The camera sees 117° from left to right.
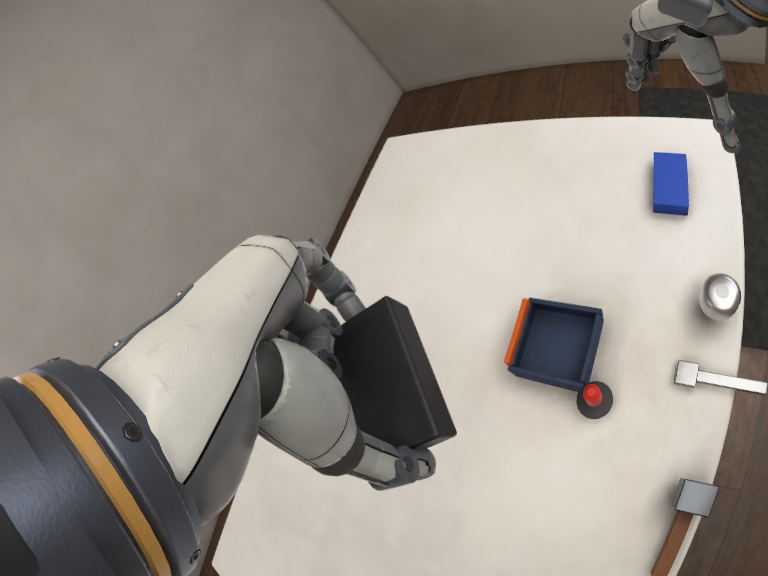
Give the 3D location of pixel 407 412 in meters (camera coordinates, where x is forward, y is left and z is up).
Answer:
(0.160, -0.010, -0.055)

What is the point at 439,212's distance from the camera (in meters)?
0.747

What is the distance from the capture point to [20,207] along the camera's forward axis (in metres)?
0.984

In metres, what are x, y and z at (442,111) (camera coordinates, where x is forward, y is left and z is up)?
(2.183, -0.370, 1.118)

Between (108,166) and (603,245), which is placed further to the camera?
(108,166)

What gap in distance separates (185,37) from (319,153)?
103.5cm

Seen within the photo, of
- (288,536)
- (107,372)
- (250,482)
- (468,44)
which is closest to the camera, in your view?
(107,372)

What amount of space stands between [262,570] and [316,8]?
267.2 cm

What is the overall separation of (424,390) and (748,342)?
1328 mm

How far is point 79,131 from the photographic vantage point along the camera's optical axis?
3.679 ft

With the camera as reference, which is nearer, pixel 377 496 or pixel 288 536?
pixel 377 496

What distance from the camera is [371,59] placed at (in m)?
2.283

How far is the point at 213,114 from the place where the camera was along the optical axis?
1584mm

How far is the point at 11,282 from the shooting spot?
99.1 centimetres

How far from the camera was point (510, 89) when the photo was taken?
191.6 centimetres

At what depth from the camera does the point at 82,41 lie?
1006 millimetres

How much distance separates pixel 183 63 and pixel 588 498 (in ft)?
6.856

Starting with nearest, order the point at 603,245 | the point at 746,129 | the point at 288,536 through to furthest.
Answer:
1. the point at 603,245
2. the point at 288,536
3. the point at 746,129

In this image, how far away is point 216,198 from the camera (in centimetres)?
168.5

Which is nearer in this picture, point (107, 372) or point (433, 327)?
point (107, 372)

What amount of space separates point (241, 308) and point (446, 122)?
90.29 inches

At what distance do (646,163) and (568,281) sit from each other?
266 mm

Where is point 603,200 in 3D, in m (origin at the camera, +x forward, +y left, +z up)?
(0.543, -0.367, 0.146)
